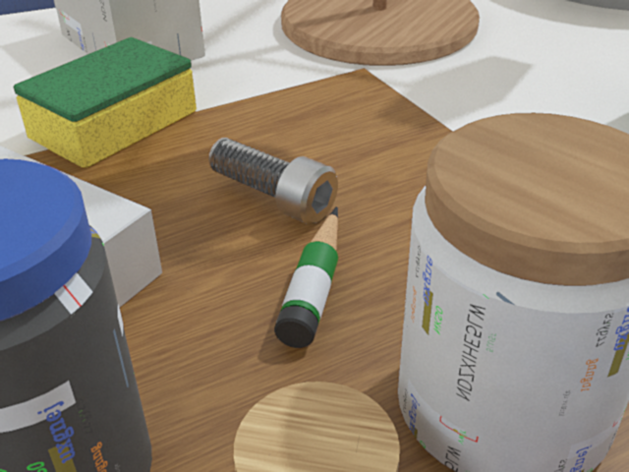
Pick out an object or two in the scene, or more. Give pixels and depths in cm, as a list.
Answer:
- marker (309, 287): 31.6 cm
- bolt (279, 179): 37.5 cm

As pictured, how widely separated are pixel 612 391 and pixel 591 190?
0.210 feet

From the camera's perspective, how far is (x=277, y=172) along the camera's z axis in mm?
377

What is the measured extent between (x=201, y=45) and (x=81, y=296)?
0.374 meters

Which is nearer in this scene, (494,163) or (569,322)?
(569,322)

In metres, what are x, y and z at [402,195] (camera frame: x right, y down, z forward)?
(0.047, -0.022, 0.399)

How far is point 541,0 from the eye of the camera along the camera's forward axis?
24.54 inches

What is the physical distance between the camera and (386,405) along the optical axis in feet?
0.942

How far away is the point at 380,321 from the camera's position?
32.4 cm

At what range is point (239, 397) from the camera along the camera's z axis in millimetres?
291

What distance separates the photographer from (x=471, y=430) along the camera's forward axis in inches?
9.47

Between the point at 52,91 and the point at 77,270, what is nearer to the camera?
the point at 77,270

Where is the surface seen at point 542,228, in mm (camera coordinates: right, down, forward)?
(60, -2, 197)

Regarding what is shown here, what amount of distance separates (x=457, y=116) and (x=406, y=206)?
10.6 cm

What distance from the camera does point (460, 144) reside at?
0.232 meters

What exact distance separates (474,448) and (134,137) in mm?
283

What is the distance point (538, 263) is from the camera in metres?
0.197

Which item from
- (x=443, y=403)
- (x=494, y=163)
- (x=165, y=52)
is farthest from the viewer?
(x=165, y=52)
